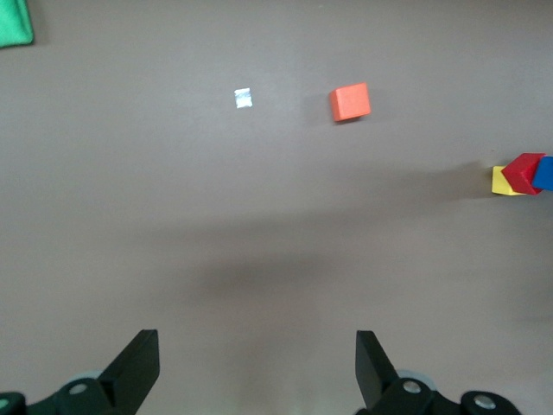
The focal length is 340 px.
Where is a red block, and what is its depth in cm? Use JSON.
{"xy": [519, 173], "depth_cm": 54.3}
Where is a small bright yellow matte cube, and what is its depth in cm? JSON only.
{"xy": [499, 185], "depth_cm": 61.4}
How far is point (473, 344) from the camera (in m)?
0.688
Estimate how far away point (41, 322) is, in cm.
61.3
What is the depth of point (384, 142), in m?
0.600
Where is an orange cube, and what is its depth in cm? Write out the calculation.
Location: (350, 103)
Edge pixels: (331, 105), (368, 98)
Size in the image = √((368 − 331)² + (105 − 98)²) = 38 px
Real size ≈ 6.1 cm
Distance from the camera = focal length × real size / size in the image = 340 × 6.1 / 38 = 54.6 cm
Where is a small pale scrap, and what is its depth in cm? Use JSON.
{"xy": [243, 95], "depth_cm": 56.8}
